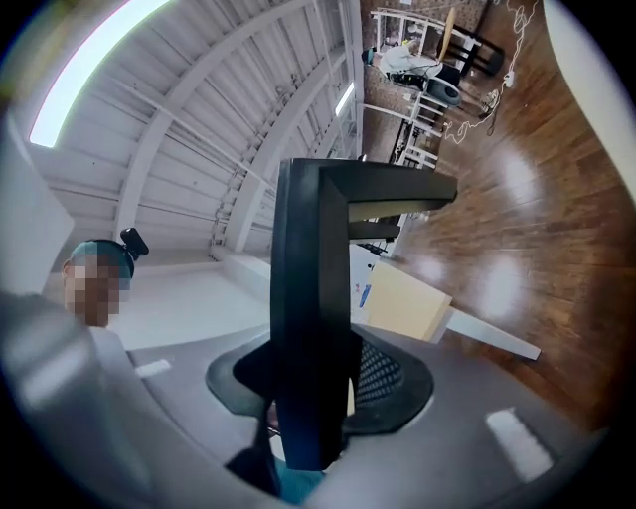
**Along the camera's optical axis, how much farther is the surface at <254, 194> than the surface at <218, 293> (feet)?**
Approximately 2.2 ft.

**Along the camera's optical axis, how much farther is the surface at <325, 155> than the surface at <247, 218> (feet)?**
Approximately 5.5 ft.

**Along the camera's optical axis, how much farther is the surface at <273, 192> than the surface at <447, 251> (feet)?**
Approximately 5.6 ft.

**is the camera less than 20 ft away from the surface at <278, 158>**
Yes

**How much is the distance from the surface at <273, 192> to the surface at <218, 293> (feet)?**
~7.8 ft

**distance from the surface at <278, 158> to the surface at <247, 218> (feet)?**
Approximately 3.6 ft.

